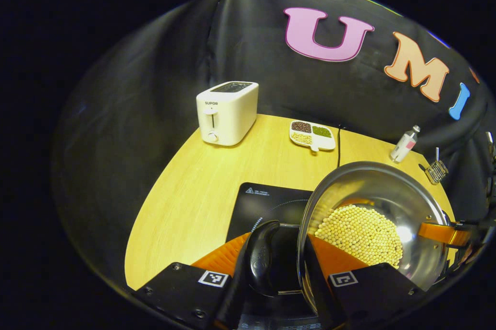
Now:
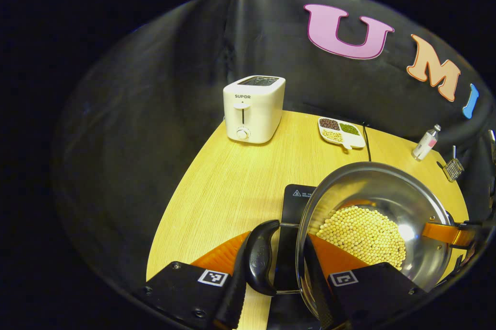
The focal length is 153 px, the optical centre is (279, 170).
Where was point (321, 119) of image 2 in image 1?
[294, 122]
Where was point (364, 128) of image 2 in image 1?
[339, 130]
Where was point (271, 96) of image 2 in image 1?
[237, 102]
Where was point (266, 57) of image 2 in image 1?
[246, 62]
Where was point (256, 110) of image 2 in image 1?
[224, 115]
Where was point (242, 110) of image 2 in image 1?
[211, 115]
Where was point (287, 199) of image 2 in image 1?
[241, 196]
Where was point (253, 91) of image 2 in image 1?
[221, 98]
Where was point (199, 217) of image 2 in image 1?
[170, 211]
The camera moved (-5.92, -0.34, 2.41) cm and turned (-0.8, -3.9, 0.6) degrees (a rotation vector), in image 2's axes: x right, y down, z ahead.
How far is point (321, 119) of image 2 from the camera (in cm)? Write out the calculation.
In image 1: (294, 122)
Lens distortion: too large to triangulate
Estimated depth ≈ 49.8 cm
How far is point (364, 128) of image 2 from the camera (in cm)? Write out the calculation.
In image 1: (339, 130)
Lens distortion: too large to triangulate
Estimated depth ≈ 52.1 cm
